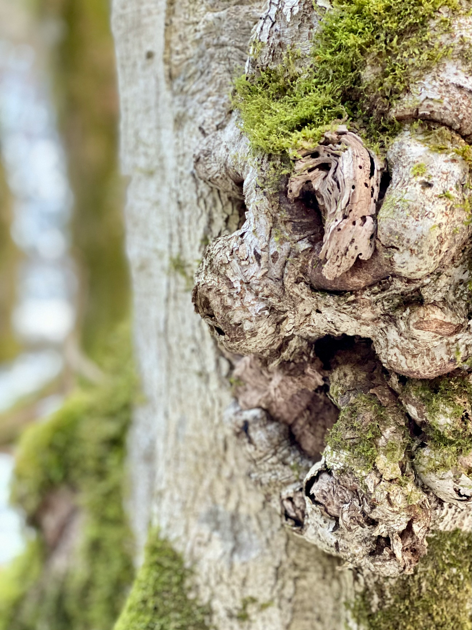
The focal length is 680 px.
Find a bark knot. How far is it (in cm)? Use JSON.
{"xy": [342, 197], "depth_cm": 45.3}
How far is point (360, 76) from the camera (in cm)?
48.9
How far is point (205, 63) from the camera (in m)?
0.610
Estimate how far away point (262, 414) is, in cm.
61.5
